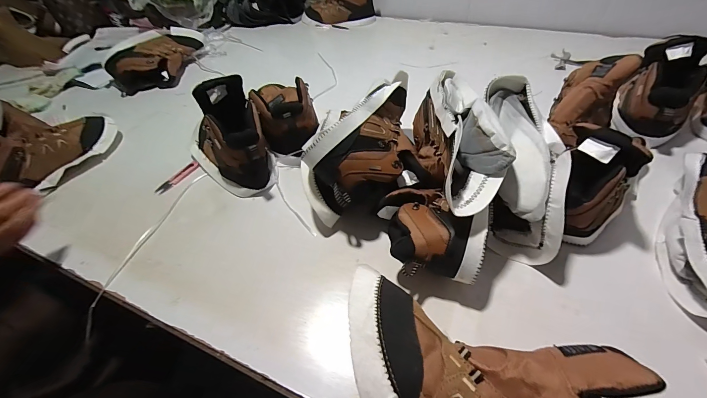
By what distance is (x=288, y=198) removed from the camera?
24.02 inches

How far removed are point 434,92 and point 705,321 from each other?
0.48 metres

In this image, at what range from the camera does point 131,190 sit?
2.511 feet

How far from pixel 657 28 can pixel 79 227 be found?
1.58 m

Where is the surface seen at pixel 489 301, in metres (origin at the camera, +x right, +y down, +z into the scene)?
(0.195, 0.147, 0.443)

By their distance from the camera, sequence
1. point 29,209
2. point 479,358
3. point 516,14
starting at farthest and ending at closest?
1. point 516,14
2. point 29,209
3. point 479,358

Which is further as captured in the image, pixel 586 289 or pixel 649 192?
pixel 649 192

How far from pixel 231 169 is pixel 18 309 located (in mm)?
531

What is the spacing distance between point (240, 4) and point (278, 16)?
0.14m

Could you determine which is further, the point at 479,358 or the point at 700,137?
the point at 700,137

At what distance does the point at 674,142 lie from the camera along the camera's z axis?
62.2cm

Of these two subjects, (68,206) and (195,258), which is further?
(68,206)

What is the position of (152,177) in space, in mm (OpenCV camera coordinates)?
(-515, -55, 804)

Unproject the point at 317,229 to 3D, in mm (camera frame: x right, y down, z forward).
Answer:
(-63, 54, 552)

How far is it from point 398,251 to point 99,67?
113.7 cm

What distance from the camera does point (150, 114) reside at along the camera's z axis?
0.83 metres

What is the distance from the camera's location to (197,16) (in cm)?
114.5

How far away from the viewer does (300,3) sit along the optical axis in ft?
4.01

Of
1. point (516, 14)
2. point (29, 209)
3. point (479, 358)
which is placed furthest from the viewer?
point (516, 14)

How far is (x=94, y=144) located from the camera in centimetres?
72.8

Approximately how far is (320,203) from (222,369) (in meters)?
0.75

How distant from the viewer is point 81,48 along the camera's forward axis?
1166 mm

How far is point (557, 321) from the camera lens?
421 mm
